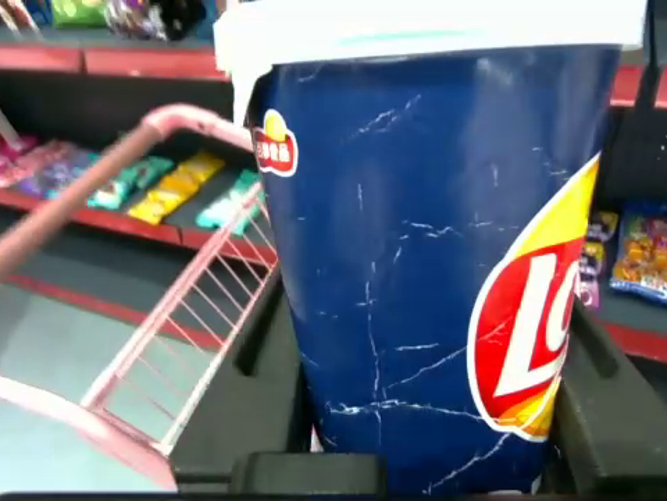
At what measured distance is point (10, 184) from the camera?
1387mm

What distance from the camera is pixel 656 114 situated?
70.5 centimetres

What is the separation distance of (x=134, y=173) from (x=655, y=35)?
1.138 metres

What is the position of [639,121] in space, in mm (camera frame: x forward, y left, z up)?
(723, -523, 220)

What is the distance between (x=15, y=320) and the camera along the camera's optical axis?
1.798 m

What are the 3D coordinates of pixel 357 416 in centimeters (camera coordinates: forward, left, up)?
(6.1, -0.4, -2.3)

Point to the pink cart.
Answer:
(71, 209)

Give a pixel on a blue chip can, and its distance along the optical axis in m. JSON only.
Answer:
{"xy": [417, 238], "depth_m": 0.048}

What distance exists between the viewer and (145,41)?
789mm

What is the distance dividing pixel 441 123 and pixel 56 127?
1769mm

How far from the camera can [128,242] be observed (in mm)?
1737

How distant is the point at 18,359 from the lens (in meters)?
1.667

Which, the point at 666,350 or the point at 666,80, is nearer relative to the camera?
the point at 666,80

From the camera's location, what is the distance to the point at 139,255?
1686 mm

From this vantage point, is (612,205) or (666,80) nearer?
(666,80)

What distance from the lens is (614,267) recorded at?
2.330ft

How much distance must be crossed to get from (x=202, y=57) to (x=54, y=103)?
38.97 inches

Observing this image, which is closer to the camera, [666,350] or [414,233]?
[414,233]

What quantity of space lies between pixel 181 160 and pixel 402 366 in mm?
1285
